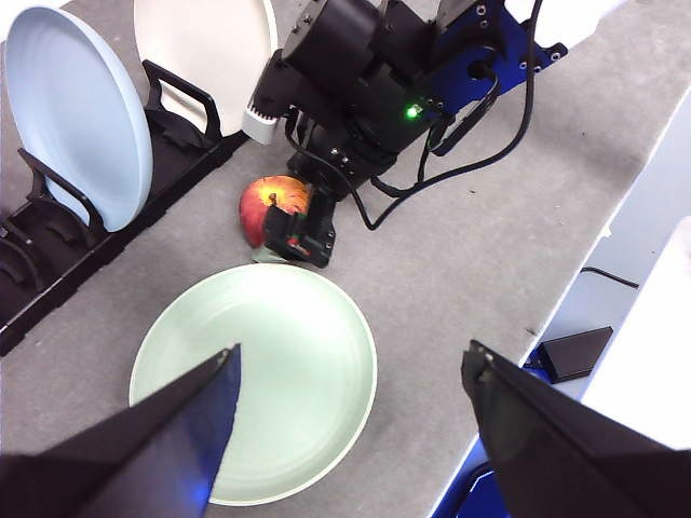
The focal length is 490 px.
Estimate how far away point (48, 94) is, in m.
0.472
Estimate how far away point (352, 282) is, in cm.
47.1
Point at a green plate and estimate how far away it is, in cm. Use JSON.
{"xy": [258, 398], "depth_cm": 41.1}
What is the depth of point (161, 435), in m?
0.087
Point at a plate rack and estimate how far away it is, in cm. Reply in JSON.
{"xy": [65, 259], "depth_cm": 48.0}
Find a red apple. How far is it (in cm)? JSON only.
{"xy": [267, 202], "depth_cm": 44.6}
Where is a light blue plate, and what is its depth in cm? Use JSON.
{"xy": [80, 119], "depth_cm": 46.5}
